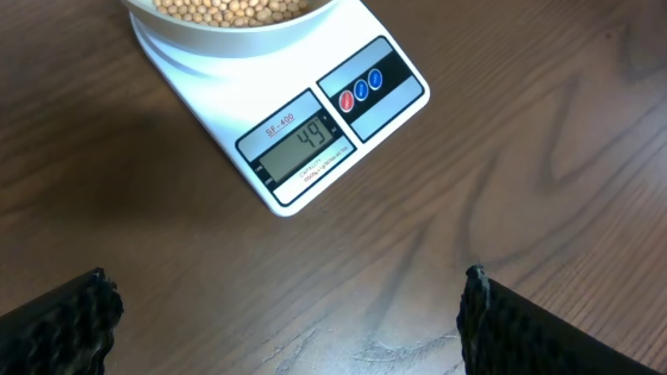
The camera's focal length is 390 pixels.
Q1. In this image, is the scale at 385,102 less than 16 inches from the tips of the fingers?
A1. yes

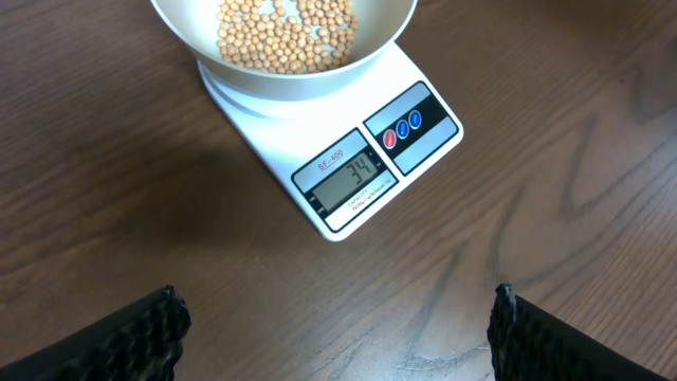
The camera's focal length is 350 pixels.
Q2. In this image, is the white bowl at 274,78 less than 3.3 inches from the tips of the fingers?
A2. no

